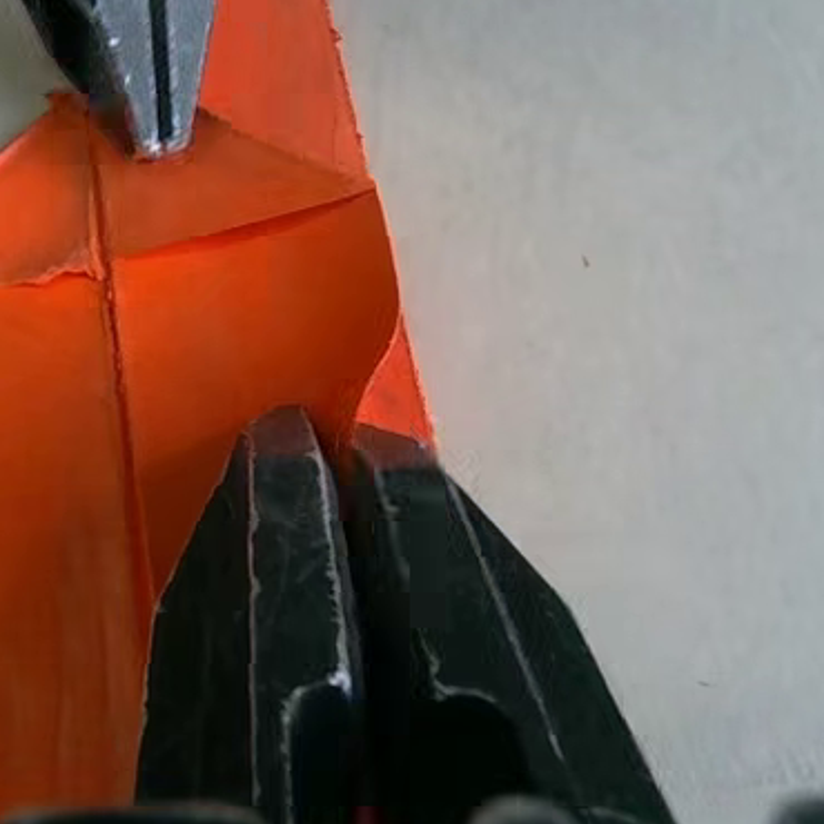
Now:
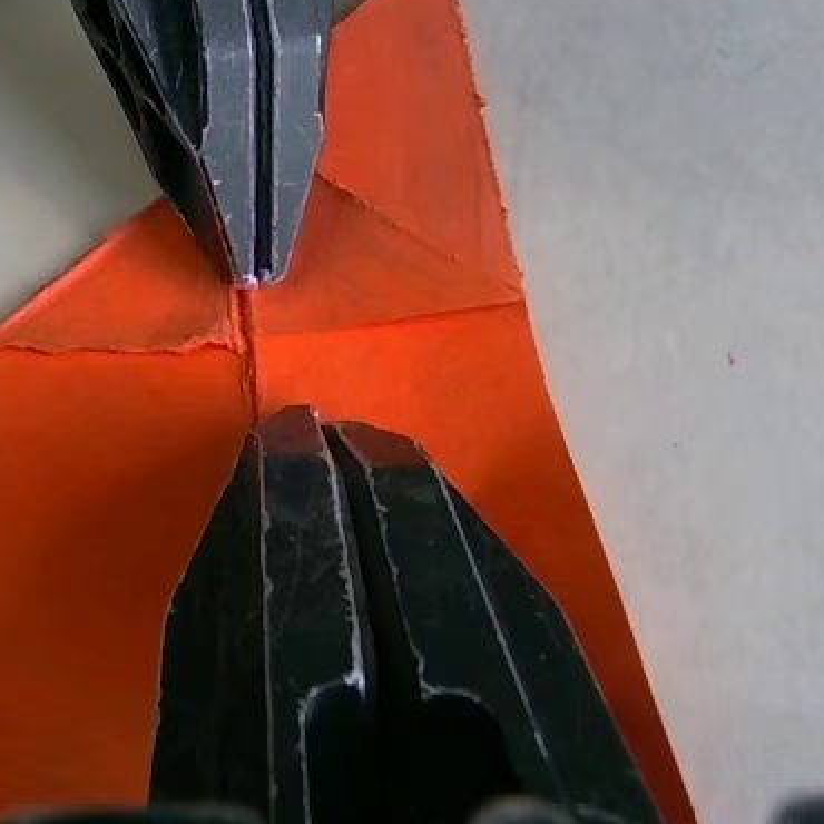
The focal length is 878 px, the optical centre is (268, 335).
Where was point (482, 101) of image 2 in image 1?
[338, 35]
